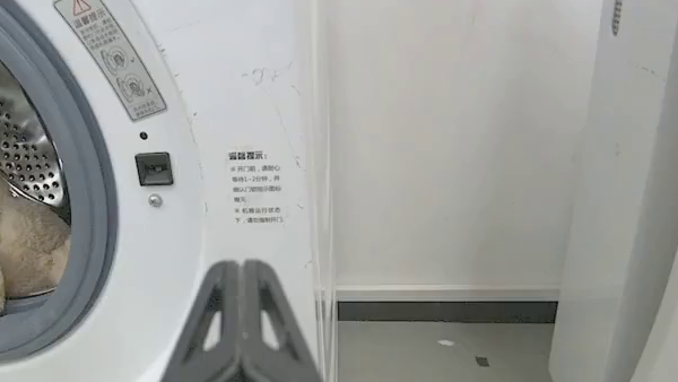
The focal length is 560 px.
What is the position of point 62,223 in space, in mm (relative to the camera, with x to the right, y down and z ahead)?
(-295, 32, 556)

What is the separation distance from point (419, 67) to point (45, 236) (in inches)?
21.50

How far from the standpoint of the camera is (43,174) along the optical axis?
559mm

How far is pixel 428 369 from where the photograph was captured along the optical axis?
0.889 metres

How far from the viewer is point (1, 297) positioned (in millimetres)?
467

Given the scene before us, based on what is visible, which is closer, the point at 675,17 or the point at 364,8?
the point at 675,17

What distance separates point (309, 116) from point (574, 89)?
0.603 m

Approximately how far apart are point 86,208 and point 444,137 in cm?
60.4

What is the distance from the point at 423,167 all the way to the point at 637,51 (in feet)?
1.170

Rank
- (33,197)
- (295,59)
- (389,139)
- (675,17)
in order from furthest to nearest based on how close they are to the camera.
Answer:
(389,139) > (33,197) > (675,17) > (295,59)

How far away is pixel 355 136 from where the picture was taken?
2.832 ft

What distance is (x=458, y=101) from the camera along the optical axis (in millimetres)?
839

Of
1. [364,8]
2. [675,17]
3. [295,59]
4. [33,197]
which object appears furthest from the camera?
[364,8]

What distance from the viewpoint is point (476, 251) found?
93.3 centimetres

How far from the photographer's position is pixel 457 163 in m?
0.877

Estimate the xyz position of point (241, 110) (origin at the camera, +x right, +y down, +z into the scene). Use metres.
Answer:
(-0.056, -0.046, 0.316)

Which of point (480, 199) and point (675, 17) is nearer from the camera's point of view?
point (675, 17)

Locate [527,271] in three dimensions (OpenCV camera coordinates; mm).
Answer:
(293, 131, 943)

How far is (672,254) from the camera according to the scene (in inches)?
22.94

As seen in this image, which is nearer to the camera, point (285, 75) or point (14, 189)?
point (285, 75)

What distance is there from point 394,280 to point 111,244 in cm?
65.0

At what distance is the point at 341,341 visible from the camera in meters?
0.952

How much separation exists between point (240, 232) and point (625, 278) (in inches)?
17.17
